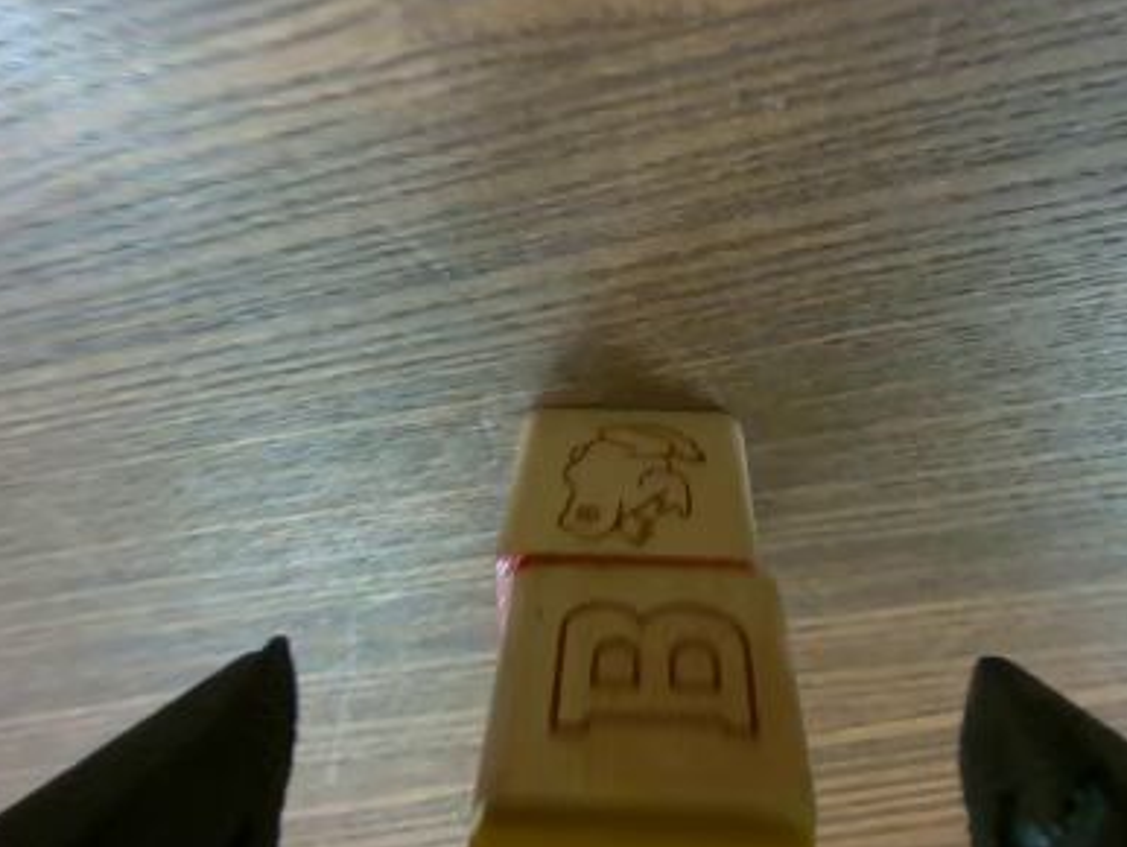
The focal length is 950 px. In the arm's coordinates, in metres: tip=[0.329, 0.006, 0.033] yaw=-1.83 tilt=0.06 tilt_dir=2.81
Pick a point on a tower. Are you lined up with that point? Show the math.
Tower: pixel (637, 664)
Going straight down, the gripper lands at: (625, 702)
Offset right in the image ≈ 0.001 m
Offset up in the image ≈ 0.004 m
Image right, in the arm's axes = (cos(yaw), sin(yaw)) = (cos(-1.83), sin(-1.83)) = (-0.256, -0.967)
Image up, in the arm's axes = (-sin(yaw), cos(yaw)) = (0.967, -0.256)
Move = offset right · image right + offset up · image up = 0.001 · (-0.256, -0.967) + 0.004 · (0.967, -0.256) = (0.004, -0.002) m
Target = tip + move = (0.329, 0.006) + (0.004, -0.002) = (0.333, 0.004) m
Distance to move = √(0.004² + (-0.002)²) = 0.004 m
Lined up (within 0.02 m)? 0.004 < 0.02, so yes
